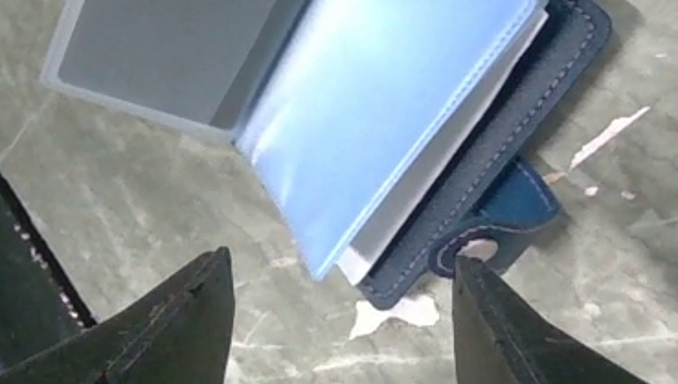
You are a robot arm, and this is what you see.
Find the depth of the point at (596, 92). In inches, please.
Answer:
7.7 in.
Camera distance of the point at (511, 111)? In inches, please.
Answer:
7.7 in.
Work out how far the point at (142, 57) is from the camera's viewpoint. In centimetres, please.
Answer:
22.5 cm.
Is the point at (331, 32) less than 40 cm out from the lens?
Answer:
Yes.
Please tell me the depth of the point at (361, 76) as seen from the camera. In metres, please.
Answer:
0.212 m.
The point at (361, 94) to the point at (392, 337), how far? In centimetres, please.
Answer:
7.8 cm.
